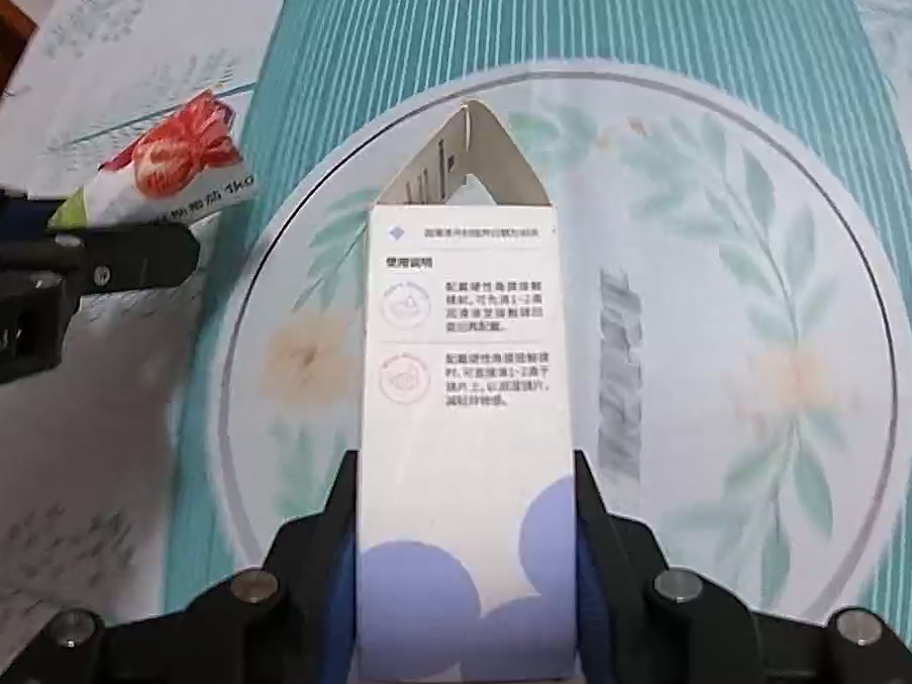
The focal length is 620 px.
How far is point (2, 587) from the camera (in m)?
0.184
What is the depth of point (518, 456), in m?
0.094
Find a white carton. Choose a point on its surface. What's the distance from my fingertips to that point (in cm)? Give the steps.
Where the fingertips would meet: pixel (468, 477), depth ≈ 12.9 cm
White carton: pixel (463, 589), depth ≈ 8.8 cm
Ahead = object depth - fingertip depth = 8.8 - 12.9 = -4.1 cm
Right of the fingertips ≈ -0.1 cm
Down from the fingertips ≈ 0.7 cm
Straight-line distance = sqrt(ahead^2 + right^2 + down^2) = sqrt((-4.1)^2 + (-0.1)^2 + 0.7^2) = 4.2 cm
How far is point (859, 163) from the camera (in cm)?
14.6
